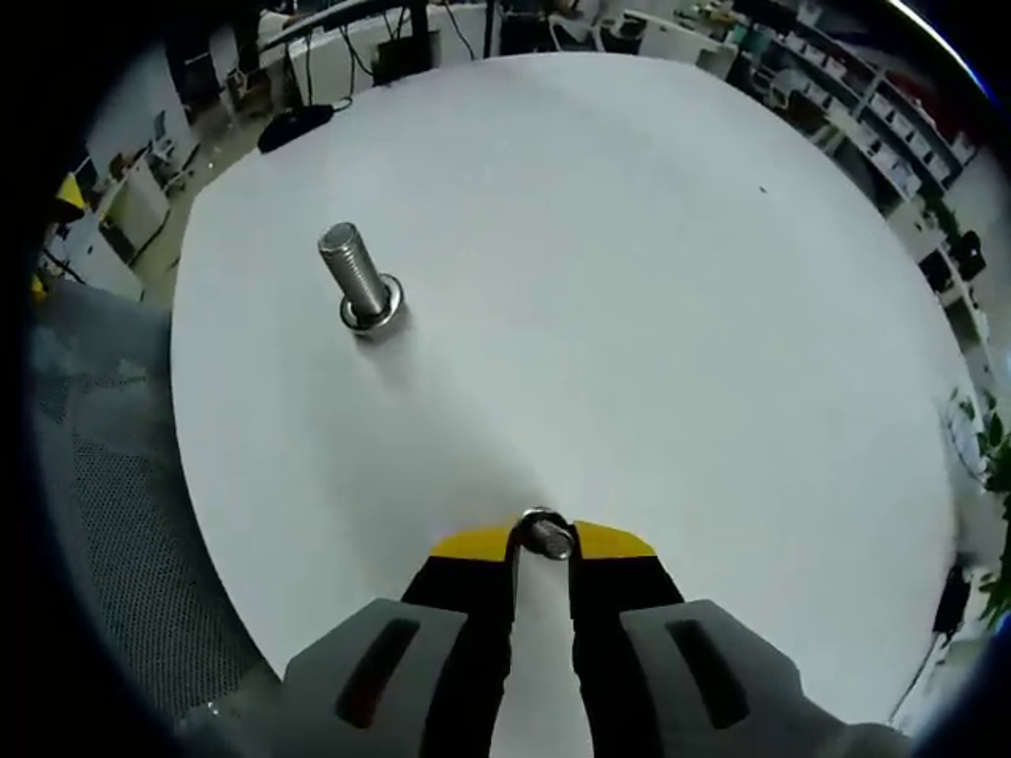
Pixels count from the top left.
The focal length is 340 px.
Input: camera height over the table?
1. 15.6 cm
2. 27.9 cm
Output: 1. 15.6 cm
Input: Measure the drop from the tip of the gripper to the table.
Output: 1.8 cm
